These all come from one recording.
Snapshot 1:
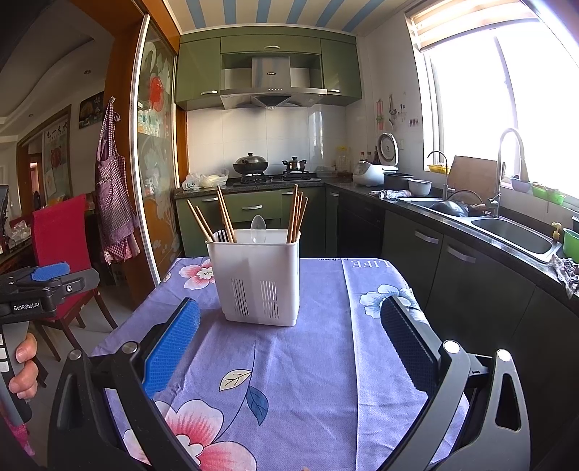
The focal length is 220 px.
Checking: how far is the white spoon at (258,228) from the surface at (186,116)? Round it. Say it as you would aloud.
two hundred twenty centimetres
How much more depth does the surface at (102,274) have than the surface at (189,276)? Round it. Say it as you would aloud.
one hundred twenty centimetres
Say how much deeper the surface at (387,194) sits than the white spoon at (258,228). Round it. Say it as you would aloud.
sixty-six centimetres
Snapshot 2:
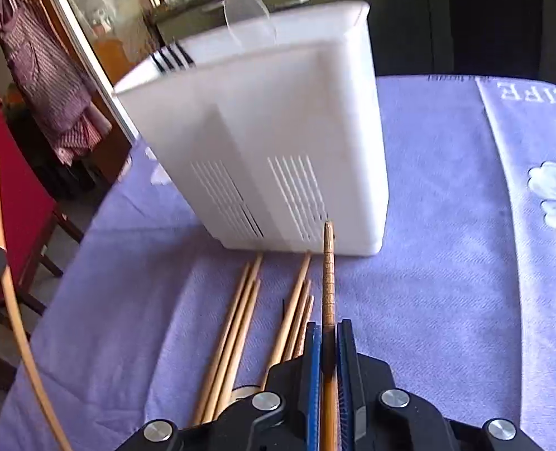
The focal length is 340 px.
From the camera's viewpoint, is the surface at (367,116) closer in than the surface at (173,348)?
yes
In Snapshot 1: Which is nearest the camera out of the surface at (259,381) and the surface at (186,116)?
the surface at (259,381)
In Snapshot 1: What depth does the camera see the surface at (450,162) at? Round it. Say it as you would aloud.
one hundred seventeen centimetres
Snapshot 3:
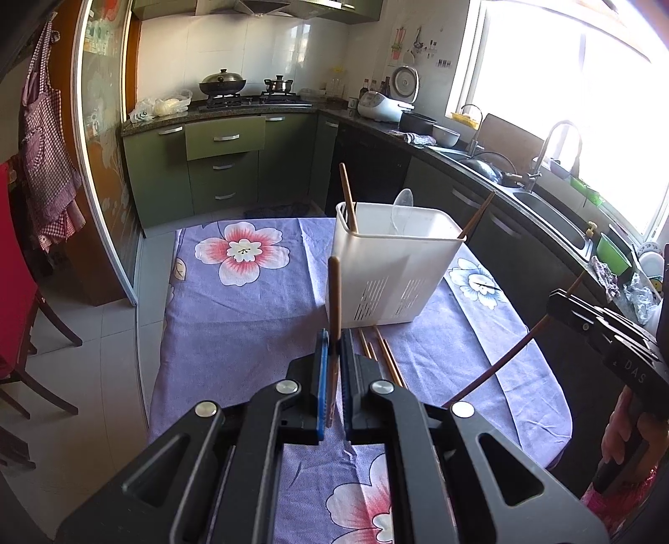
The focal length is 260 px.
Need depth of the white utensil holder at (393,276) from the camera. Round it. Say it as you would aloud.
twenty-eight centimetres
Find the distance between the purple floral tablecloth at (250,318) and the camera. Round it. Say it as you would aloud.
thirty-three centimetres
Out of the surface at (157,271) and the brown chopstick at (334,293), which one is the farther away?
the surface at (157,271)
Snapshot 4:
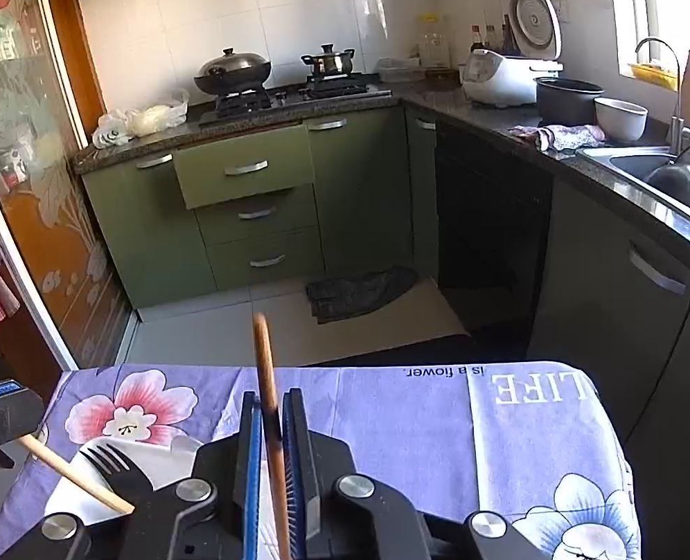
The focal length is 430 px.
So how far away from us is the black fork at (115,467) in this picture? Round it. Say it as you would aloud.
nineteen centimetres
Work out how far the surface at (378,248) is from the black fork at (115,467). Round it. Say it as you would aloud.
one hundred sixty-six centimetres
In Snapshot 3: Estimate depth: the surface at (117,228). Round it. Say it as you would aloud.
ninety-five centimetres
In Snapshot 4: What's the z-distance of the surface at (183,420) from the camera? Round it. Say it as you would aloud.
forty centimetres
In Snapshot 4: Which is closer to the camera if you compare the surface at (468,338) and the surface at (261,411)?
the surface at (261,411)
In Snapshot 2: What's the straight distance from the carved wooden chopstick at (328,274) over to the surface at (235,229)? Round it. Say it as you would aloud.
twelve centimetres
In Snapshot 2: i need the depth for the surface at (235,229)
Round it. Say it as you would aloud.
twenty-five centimetres
